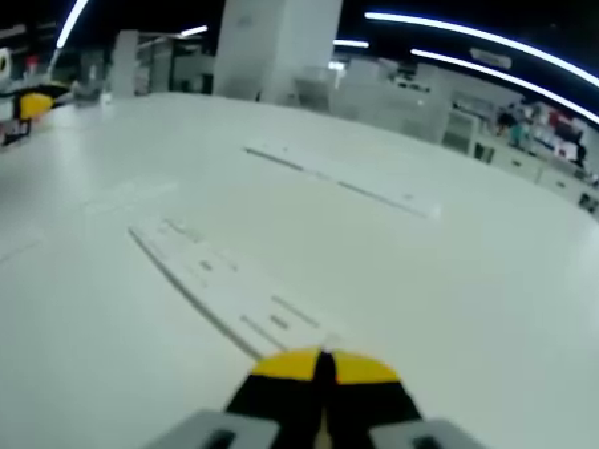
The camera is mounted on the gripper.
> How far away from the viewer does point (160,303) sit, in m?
0.133
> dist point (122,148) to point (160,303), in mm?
352
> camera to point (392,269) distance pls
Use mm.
188
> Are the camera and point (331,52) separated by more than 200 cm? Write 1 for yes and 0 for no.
1
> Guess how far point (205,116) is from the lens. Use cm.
67.6
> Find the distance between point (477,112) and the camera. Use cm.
406.0
